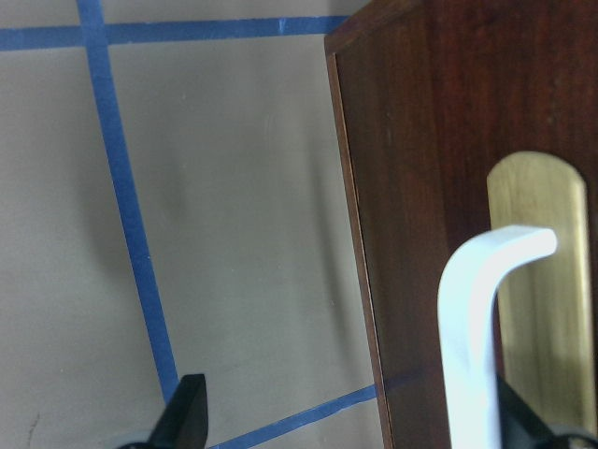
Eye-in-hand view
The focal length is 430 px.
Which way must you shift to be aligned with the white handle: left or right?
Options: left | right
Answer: right
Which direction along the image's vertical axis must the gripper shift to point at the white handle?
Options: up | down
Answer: up
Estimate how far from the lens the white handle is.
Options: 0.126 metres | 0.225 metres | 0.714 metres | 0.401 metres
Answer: 0.126 metres
